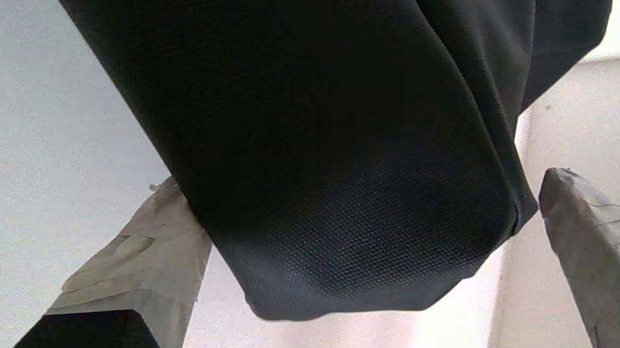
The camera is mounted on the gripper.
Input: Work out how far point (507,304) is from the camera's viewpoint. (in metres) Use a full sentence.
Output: The estimated depth of point (507,304) from the camera is 0.510 m.
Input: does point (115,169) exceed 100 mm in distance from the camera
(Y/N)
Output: Y
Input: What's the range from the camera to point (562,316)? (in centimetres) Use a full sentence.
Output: Point (562,316) has a depth from the camera of 46.5 cm.
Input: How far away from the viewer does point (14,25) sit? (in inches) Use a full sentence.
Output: The camera sees point (14,25) at a depth of 5.7 in.
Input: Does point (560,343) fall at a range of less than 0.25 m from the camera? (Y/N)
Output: N
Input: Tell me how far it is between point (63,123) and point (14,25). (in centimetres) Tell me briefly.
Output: Straight-line distance, point (63,123) to point (14,25): 3.2 cm.
